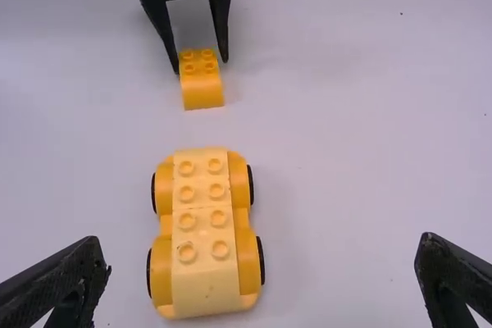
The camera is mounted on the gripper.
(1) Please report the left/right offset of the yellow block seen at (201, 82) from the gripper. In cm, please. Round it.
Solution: The lateral offset of the yellow block seen at (201, 82) from the gripper fingertips is 5 centimetres left.
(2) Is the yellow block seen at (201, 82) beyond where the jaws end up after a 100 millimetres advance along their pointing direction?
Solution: yes
